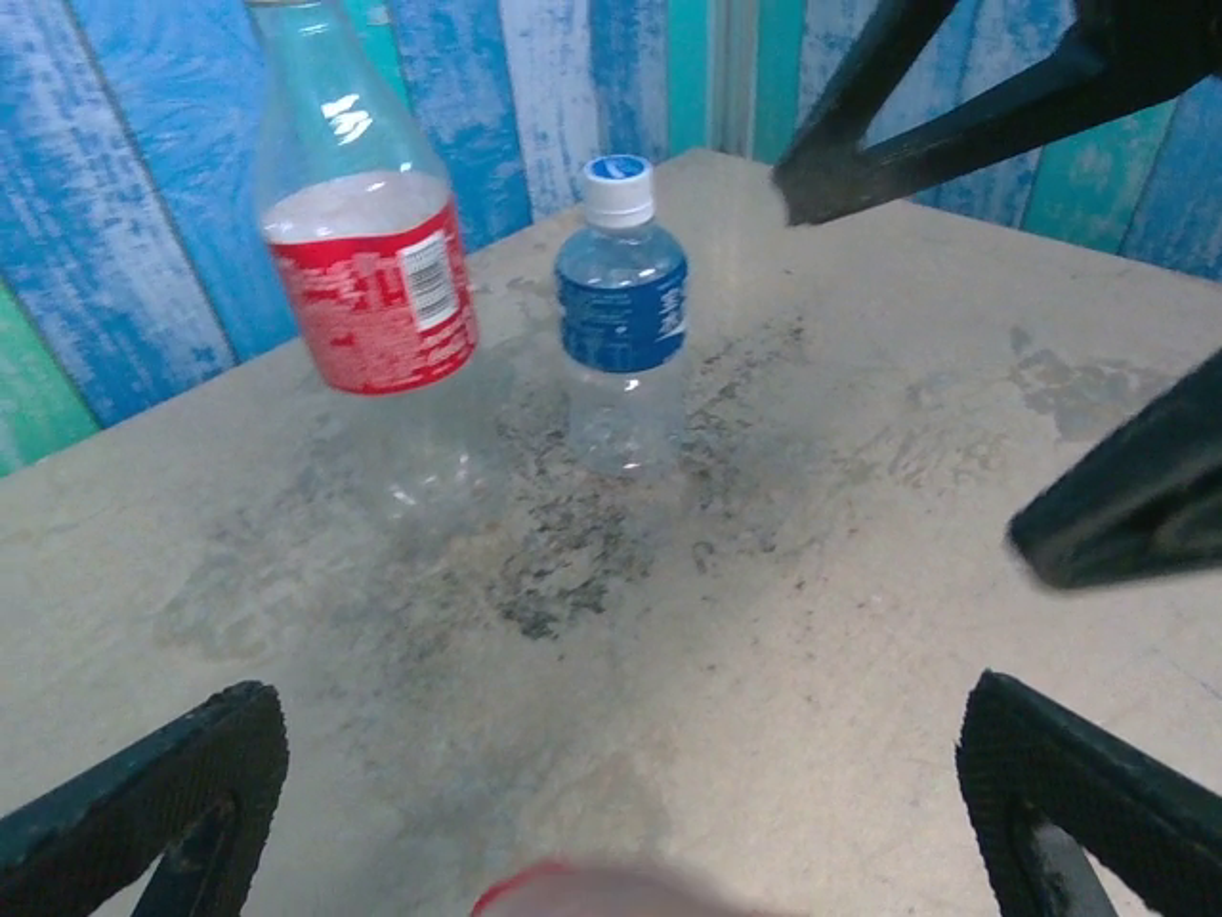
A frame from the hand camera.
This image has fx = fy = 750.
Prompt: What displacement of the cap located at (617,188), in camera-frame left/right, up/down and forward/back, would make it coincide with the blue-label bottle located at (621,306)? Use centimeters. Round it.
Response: 0 cm to the right, 5 cm down, 2 cm forward

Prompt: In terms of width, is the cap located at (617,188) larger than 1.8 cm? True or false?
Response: True

